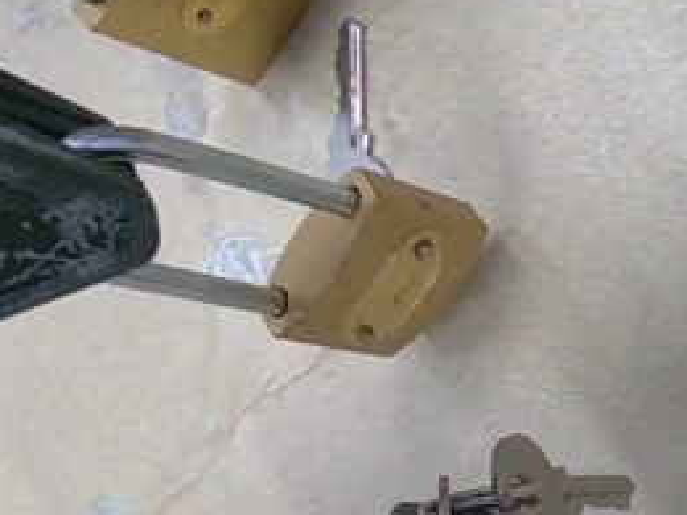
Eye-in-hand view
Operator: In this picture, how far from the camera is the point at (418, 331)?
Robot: I'd say 196 millimeters.
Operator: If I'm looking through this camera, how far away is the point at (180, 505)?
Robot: 246 millimeters.
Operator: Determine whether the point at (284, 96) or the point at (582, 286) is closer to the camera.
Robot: That's the point at (582, 286).
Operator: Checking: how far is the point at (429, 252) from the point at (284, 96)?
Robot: It comes to 68 millimeters.
